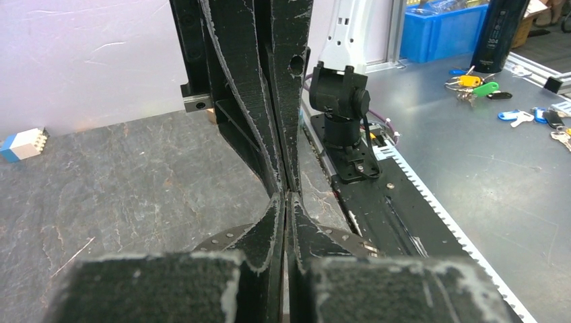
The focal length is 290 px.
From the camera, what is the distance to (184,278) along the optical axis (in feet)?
0.10

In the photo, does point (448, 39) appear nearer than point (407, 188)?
No

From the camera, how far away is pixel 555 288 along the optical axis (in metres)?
0.31

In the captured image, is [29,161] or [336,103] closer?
[336,103]

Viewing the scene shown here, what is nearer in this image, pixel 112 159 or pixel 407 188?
pixel 407 188

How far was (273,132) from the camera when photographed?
0.483 feet

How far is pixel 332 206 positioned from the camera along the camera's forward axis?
1.425ft

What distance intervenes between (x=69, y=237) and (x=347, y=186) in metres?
0.43

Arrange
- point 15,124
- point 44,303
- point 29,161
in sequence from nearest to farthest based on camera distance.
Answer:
point 44,303, point 29,161, point 15,124

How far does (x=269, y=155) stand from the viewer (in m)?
0.15

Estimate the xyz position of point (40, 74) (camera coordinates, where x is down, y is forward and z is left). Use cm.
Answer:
(-19.2, 62.9, 54.4)

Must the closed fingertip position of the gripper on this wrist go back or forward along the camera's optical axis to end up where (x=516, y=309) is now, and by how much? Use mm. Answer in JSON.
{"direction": "forward", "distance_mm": 154}

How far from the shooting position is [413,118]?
57.7 centimetres

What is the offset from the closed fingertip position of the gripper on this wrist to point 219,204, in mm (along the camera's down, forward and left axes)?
(48, 310, 110)

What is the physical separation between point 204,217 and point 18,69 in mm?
556

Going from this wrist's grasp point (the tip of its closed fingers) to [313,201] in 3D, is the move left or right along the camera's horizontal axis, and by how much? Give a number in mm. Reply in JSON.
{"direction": "right", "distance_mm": 37}

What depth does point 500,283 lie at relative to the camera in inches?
12.75

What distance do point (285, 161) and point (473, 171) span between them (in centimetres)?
41.8

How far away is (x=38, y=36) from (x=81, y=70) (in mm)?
88

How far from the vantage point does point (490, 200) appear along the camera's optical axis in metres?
0.41

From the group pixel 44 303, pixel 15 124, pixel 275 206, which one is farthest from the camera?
pixel 15 124

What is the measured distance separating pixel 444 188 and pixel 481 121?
0.21m

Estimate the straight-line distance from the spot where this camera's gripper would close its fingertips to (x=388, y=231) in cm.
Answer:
28.5

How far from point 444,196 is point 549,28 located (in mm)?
3522

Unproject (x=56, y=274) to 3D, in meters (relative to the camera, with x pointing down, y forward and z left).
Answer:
(0.152, 0.393, 0.318)

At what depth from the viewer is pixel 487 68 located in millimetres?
668

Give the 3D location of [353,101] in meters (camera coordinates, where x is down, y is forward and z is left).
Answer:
(-0.089, 0.429, -0.094)
